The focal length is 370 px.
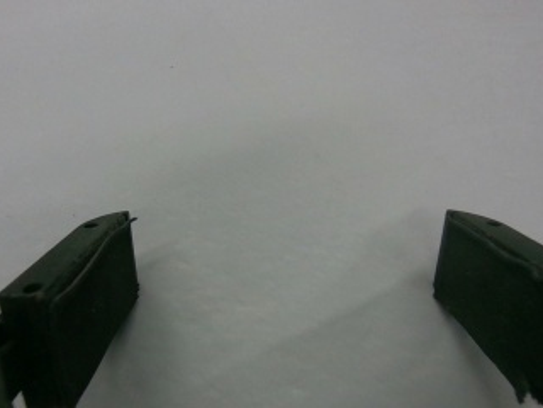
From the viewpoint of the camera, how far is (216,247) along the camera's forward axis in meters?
0.105

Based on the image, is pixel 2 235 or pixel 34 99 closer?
pixel 2 235

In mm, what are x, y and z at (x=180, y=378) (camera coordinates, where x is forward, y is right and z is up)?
(88, -22, -42)

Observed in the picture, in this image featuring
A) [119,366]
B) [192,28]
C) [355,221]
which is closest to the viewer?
[119,366]

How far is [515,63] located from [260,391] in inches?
6.18

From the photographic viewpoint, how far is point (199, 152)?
12.2 centimetres

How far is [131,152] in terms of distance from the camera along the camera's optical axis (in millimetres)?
121

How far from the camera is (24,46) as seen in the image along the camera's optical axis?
0.144 meters

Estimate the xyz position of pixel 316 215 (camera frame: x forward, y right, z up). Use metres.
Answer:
(0.112, 0.013, -0.003)

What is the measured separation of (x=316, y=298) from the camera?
0.100 meters

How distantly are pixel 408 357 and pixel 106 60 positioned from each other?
146 mm

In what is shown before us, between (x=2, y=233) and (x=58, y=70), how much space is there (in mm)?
69

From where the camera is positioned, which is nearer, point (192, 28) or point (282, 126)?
point (282, 126)

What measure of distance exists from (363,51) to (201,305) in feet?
0.386

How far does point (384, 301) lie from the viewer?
0.100 meters

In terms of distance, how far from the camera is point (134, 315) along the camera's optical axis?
0.311ft

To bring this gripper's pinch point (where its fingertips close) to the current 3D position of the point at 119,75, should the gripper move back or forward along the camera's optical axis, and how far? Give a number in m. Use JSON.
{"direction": "forward", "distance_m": 0.024}

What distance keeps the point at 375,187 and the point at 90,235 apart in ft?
0.274

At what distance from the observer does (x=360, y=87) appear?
0.140 m

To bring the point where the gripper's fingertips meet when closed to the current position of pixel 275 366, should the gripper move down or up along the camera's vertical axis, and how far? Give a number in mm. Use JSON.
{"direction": "down", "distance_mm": 32}

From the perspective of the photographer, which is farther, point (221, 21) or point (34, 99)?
point (221, 21)

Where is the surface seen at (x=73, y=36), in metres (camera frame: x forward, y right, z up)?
(0.148, -0.081, 0.069)

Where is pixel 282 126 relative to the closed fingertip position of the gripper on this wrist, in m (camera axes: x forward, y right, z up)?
(0.015, -0.002, 0.034)

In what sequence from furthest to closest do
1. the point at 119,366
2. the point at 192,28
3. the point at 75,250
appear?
the point at 192,28 > the point at 119,366 > the point at 75,250

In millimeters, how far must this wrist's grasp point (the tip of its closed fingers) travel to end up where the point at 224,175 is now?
26

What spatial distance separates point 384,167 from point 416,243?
2.8cm

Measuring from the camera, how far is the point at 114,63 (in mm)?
141
